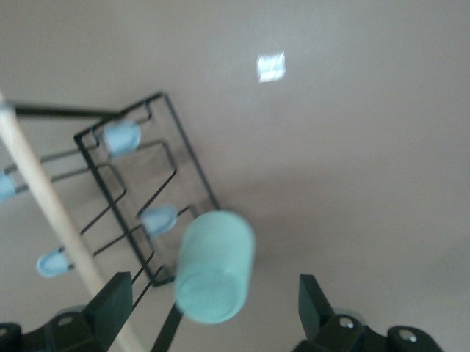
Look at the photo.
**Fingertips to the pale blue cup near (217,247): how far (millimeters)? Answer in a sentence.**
From the fingertips, the distance to the pale blue cup near (217,247) comes to 91 millimetres.

